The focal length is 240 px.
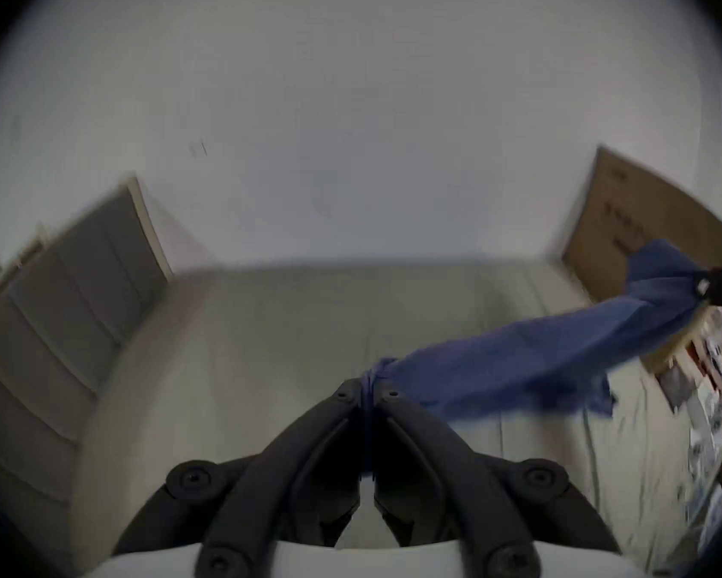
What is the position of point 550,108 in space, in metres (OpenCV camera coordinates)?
(0.535, -0.506, 0.417)

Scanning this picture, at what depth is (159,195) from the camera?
0.54 meters

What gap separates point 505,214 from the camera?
65.8cm

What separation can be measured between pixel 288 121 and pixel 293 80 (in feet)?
0.33

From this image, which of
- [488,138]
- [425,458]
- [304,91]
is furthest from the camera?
[488,138]

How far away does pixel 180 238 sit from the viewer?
2.112 feet

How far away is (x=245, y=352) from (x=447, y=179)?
643mm

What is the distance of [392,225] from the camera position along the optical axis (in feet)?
2.21

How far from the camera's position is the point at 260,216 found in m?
0.63

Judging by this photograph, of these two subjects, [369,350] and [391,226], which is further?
[391,226]

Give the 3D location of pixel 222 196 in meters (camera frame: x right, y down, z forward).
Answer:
(-0.387, -0.252, 0.575)

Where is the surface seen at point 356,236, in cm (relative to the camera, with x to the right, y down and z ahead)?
(-1.3, -15.1, 69.2)

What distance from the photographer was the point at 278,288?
1.950 ft

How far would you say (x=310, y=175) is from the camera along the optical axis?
56.5 centimetres

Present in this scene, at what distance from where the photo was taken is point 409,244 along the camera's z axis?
719 mm

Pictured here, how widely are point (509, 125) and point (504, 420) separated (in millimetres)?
694

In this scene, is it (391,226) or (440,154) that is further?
(391,226)

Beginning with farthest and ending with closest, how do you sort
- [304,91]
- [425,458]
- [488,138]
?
[488,138]
[304,91]
[425,458]

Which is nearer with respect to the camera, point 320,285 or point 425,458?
point 425,458

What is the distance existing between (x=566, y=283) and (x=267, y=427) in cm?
90.3

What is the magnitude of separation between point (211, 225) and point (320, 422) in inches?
29.19

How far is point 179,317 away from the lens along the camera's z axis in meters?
0.51

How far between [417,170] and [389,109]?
17.2 centimetres
